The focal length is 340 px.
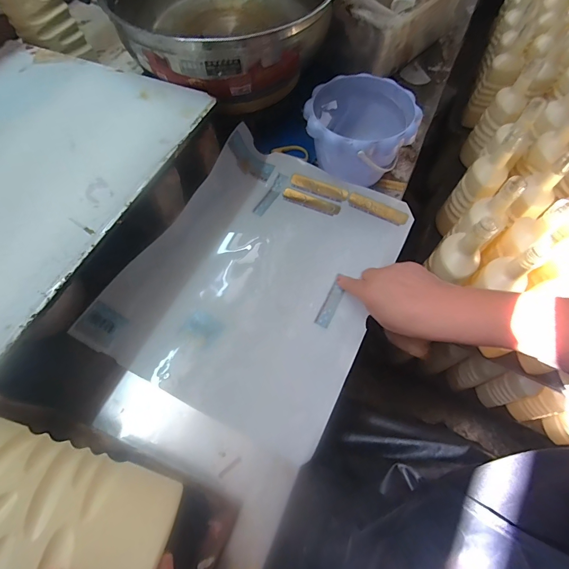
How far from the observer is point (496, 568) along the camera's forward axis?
187 millimetres

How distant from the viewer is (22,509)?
23.8cm

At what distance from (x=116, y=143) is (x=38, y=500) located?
37.3cm

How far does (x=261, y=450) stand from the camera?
38.3cm

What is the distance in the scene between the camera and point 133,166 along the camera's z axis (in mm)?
405

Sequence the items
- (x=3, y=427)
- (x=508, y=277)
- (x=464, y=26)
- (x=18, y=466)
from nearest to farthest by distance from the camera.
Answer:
1. (x=18, y=466)
2. (x=3, y=427)
3. (x=508, y=277)
4. (x=464, y=26)

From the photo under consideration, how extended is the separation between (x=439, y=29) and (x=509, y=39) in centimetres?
28.3

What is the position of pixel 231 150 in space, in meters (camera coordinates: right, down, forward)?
(-0.082, -0.207, 0.532)

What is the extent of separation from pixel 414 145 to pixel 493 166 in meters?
0.177

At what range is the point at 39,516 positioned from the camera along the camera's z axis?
9.45 inches

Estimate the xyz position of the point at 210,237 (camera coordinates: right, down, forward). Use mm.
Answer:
(-109, -69, 504)

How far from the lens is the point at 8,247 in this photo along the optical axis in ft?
1.202

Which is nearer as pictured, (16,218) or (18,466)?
(18,466)

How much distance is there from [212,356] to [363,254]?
255mm

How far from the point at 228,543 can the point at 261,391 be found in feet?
0.492

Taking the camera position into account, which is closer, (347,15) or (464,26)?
(347,15)

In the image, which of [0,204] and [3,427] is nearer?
[3,427]

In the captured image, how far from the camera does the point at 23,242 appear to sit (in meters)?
0.369

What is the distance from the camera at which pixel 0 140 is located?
1.435 ft

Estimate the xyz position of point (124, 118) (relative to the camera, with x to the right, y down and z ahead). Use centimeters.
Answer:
(-20.6, -21.3, 44.3)

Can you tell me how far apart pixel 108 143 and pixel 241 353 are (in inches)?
12.05

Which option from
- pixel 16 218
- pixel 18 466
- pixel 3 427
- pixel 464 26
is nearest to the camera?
pixel 18 466

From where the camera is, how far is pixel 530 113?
66.8 cm
